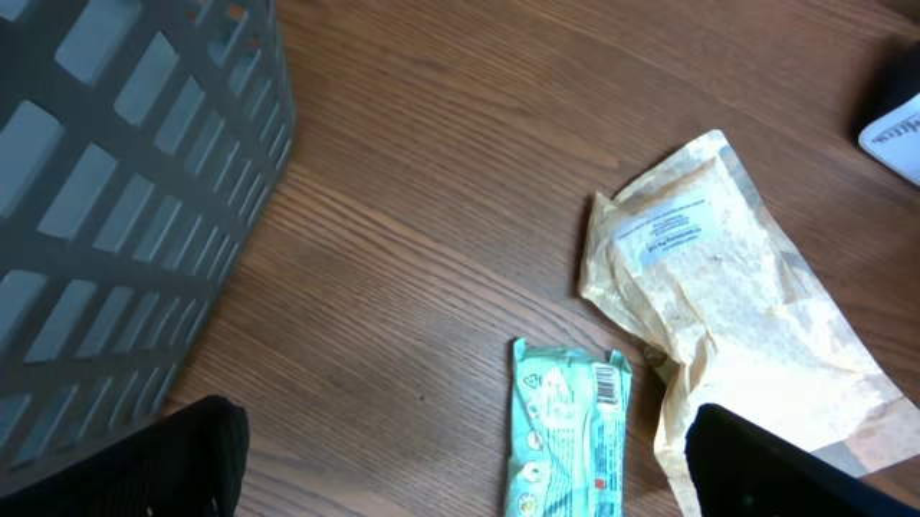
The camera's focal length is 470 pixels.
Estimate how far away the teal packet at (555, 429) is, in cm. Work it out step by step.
Actual span ≈ 7.1 cm
Opposite edges: (512, 427), (625, 433)
Span in the image = √((625 − 512)² + (433 − 427)²) = 113 px
Depth = focal length × actual span / span in the image = 470 × 7.1 / 113 = 29.5 cm
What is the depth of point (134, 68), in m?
0.127
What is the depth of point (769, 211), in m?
0.360
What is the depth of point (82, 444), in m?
0.189
